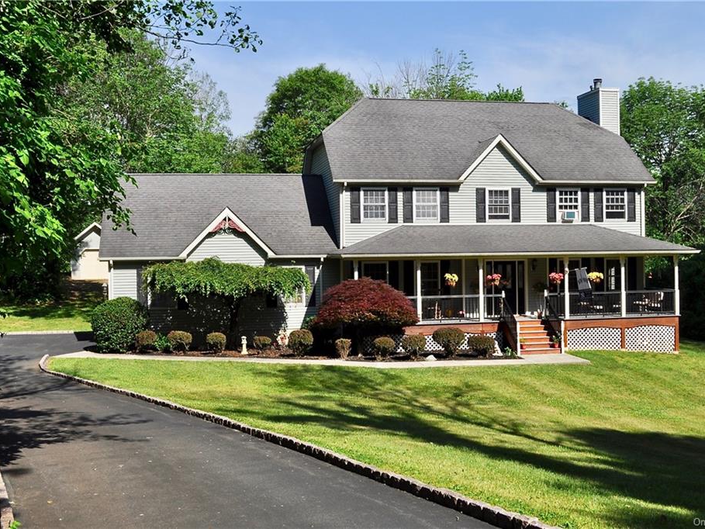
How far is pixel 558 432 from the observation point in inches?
648

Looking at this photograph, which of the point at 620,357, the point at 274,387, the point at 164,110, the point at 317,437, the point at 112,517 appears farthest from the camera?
the point at 164,110

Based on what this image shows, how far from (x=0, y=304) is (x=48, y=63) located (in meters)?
32.0

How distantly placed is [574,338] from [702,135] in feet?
110

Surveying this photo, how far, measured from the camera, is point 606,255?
2886 centimetres

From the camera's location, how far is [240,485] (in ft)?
33.9

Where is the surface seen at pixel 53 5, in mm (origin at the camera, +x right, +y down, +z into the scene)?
(-5025, -4355, 12573)

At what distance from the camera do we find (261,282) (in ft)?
86.2

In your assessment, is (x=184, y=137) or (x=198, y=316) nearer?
(x=198, y=316)

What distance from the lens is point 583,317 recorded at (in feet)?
93.7

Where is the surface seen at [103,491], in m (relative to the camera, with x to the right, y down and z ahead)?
(-3.40, 3.10, 10.23)

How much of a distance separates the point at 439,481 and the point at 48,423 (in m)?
9.16

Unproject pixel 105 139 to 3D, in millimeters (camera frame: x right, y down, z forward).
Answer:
(-4028, -2040, 12192)

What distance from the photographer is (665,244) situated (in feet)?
97.1

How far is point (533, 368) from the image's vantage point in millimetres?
24523

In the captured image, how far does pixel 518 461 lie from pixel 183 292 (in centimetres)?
1616

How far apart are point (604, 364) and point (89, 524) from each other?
2055 centimetres

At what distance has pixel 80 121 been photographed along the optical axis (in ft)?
43.2

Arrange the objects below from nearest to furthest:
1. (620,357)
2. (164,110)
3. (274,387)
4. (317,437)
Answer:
(317,437), (274,387), (620,357), (164,110)

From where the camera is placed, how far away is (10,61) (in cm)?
1101

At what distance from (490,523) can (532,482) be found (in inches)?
75.7

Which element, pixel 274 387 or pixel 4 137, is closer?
pixel 4 137

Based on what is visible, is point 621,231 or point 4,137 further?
point 621,231
